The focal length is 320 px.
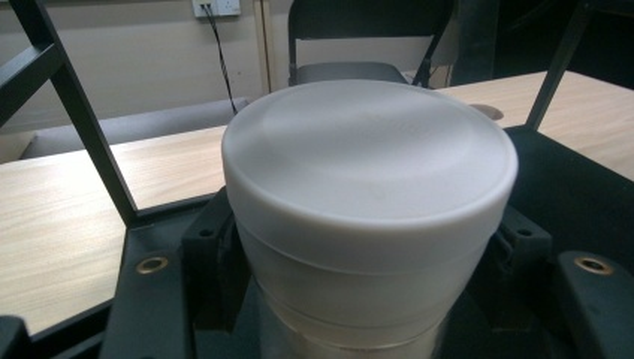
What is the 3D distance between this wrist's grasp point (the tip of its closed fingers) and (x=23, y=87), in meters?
0.147

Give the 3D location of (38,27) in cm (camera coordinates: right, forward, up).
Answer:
(-15.3, 17.7, 8.4)

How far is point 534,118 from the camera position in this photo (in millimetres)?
373

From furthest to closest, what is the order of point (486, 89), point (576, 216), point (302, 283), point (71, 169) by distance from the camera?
point (486, 89) > point (71, 169) > point (576, 216) > point (302, 283)

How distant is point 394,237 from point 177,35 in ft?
4.875

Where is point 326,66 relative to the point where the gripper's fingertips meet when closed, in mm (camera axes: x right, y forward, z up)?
(33, 1189, 462)

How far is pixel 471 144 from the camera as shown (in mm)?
67

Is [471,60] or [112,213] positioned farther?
[471,60]

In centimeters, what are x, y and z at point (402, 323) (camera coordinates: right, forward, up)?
(1.8, 6.6, -3.0)

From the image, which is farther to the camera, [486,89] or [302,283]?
[486,89]

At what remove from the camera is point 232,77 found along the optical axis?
1.455 meters

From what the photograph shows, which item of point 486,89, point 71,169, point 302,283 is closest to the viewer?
point 302,283

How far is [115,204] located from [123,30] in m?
1.258

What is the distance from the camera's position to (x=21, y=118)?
1.241 m

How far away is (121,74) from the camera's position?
128.7cm

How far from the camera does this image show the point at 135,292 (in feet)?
0.187

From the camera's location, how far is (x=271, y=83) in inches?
60.06

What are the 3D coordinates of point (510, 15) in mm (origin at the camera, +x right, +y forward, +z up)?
(788, 1300, 664)

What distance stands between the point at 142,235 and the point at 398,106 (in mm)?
263

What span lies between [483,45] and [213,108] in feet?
3.969

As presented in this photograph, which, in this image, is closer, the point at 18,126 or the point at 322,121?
the point at 322,121

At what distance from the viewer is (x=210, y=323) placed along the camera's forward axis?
74 mm

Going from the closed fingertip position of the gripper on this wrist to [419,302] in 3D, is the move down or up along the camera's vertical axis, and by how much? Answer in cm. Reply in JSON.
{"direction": "down", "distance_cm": 1.7}

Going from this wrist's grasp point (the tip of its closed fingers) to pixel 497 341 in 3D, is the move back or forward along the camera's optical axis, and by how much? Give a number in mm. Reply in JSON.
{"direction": "forward", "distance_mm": 87}

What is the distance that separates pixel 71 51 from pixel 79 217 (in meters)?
1.219

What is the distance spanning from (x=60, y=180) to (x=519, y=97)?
65.9 centimetres

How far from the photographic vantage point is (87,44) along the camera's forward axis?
1.196 metres
